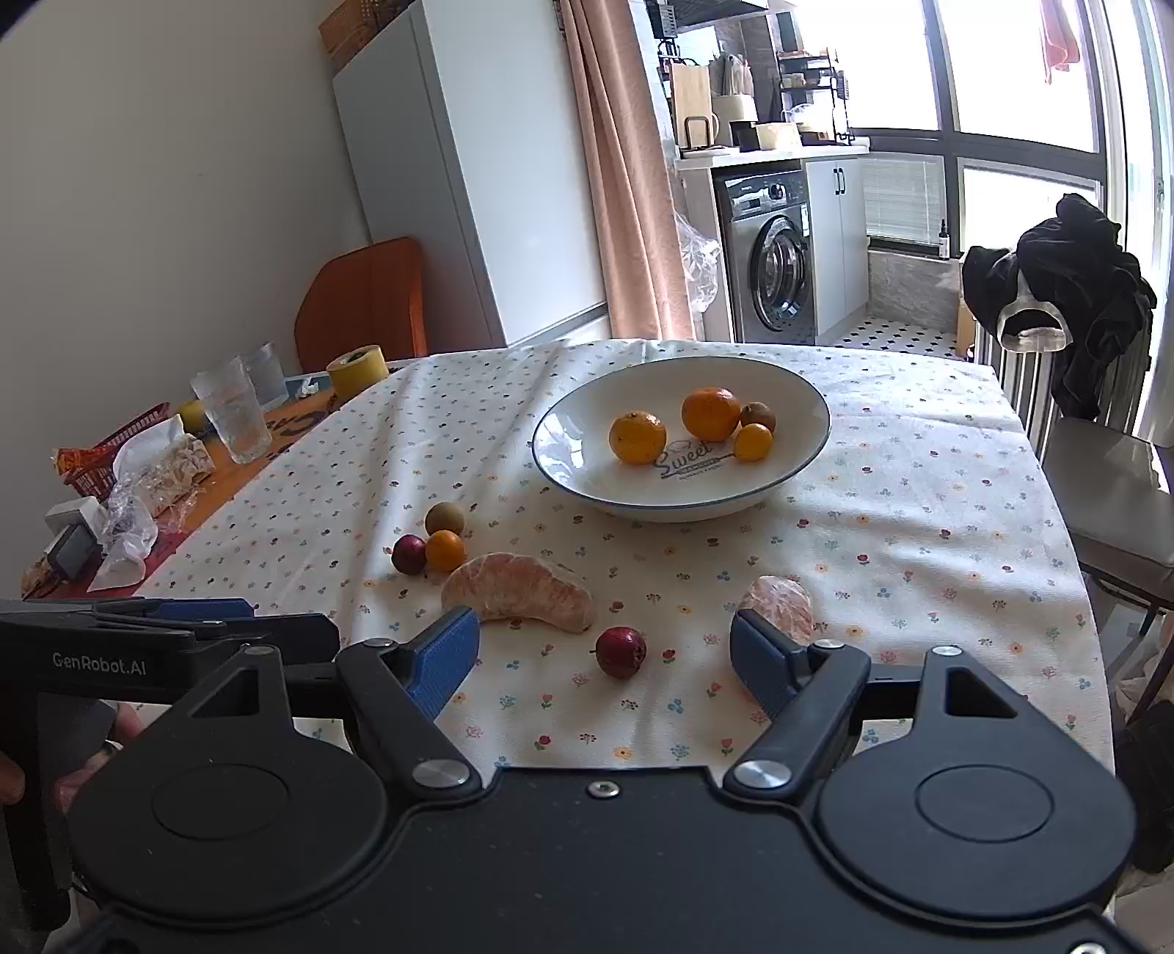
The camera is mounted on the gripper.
<question>For the white bowl at (580, 470) to reach the small red fruit at (621, 650), which depth direction relative to the camera is needed: farther or closer?</question>
<answer>Closer.</answer>
<question>The gripper's maximum opening is 1.2 cm. Is the small red fruit at (621, 650) narrow enough to go between the fingers? Write 1 for yes and 0 for no.</question>
<answer>0</answer>
<question>Judging by the image, which way, down or up, should the white bowl at (580, 470) go to reach the small red fruit at (621, 650)?</question>
<answer>Down.</answer>
